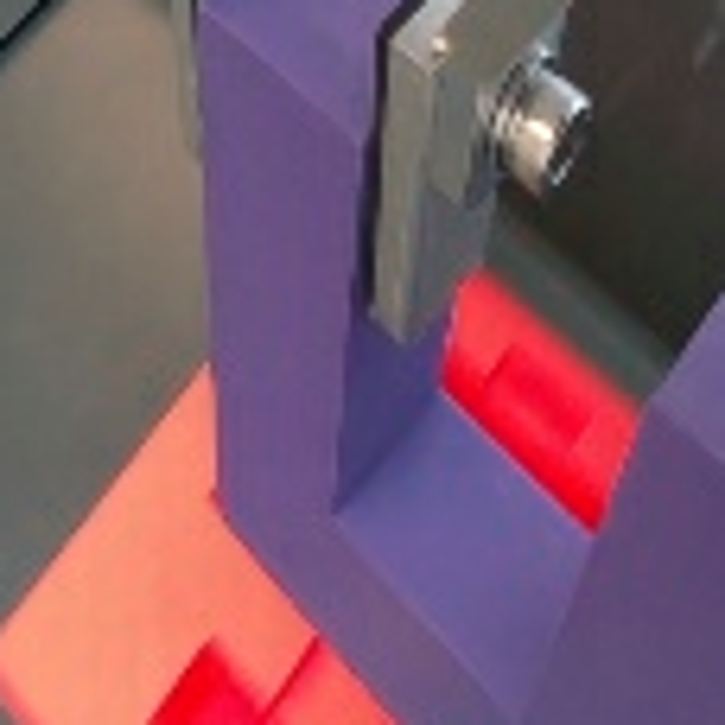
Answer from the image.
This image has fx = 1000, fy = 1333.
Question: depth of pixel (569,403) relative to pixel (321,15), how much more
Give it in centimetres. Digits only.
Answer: 28.6

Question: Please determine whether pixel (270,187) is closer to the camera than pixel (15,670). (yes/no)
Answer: Yes

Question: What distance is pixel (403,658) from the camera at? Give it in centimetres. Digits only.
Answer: 18.0

